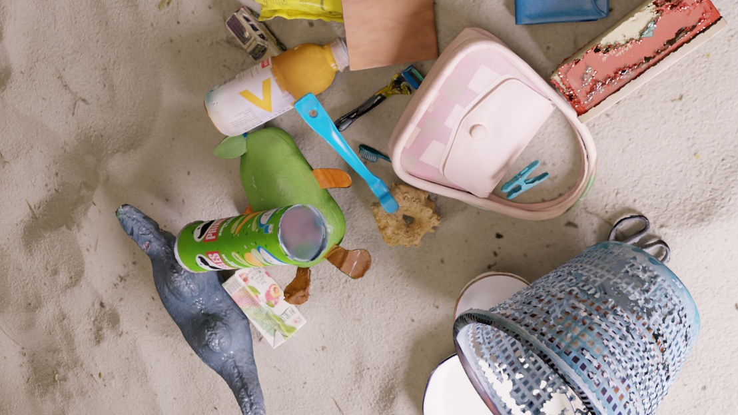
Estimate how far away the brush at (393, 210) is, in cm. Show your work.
Opposite edges: (310, 92), (413, 245)
Physical size across the line of sight ≈ 22.2 cm
Apparent size = √((413 − 310)² + (245 − 92)²) = 184 px
Focal length ≈ 610 px
Depth = focal length × physical size ÷ apparent size = 610 × 22.2 ÷ 184 = 73.6 cm
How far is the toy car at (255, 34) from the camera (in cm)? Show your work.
Opposite edges: (233, 12), (272, 56)
Physical size across the line of sight ≈ 7.6 cm
Apparent size = √((272 − 233)² + (56 − 12)²) = 59 px
Depth = focal length × physical size ÷ apparent size = 610 × 7.6 ÷ 59 = 78.6 cm
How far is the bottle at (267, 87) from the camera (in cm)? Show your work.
Opposite edges: (210, 119), (347, 48)
Physical size across the line of sight ≈ 19.4 cm
Apparent size = √((347 − 210)² + (119 − 48)²) = 154 px
Depth = focal length × physical size ÷ apparent size = 610 × 19.4 ÷ 154 = 76.8 cm
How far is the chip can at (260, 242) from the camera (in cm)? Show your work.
Opposite edges: (174, 242), (328, 233)
Physical size across the line of sight ≈ 19.2 cm
Apparent size = √((328 − 174)² + (242 − 233)²) = 154 px
Depth = focal length × physical size ÷ apparent size = 610 × 19.2 ÷ 154 = 76.1 cm
